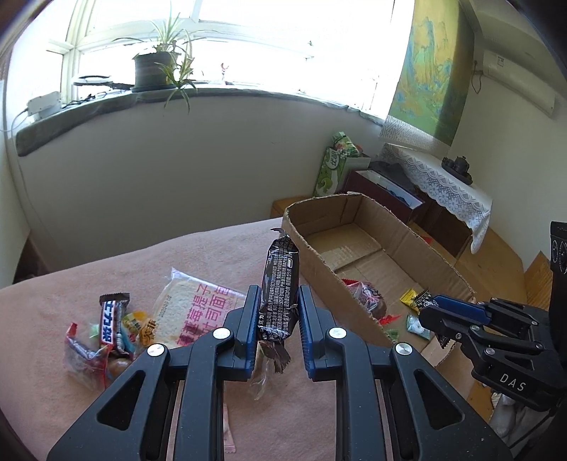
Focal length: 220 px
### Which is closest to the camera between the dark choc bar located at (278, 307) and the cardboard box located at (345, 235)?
The dark choc bar

